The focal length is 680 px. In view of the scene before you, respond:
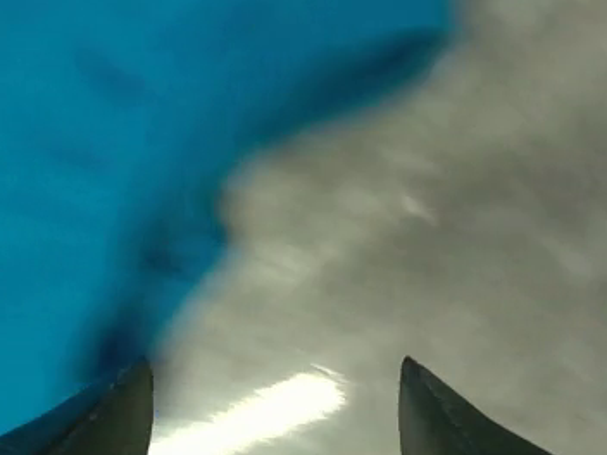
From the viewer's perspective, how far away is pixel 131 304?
9.10 inches

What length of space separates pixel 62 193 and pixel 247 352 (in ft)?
0.27

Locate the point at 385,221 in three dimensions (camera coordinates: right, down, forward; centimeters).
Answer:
(2.6, -0.2, 21.6)

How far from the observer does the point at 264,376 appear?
0.23 meters

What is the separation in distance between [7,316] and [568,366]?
0.19 metres

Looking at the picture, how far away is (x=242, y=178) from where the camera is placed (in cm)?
22.1

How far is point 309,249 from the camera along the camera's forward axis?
22.1cm

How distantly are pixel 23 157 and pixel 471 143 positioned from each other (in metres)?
0.15

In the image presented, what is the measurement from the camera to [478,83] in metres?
0.21

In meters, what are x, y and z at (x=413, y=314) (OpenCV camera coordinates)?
(0.036, 0.028, 0.219)

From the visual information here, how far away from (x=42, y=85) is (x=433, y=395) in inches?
6.67

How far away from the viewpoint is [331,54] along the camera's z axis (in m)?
0.21

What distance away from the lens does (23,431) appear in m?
0.10

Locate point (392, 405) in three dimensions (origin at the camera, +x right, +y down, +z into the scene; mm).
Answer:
(30, 60, 224)

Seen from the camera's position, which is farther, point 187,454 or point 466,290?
point 187,454

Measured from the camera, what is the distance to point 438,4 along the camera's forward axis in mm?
204

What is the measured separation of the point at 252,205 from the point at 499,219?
7.8 cm

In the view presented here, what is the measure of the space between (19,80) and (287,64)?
0.291 ft

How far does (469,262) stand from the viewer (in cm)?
21.5

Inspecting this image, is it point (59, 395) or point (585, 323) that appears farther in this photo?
point (59, 395)
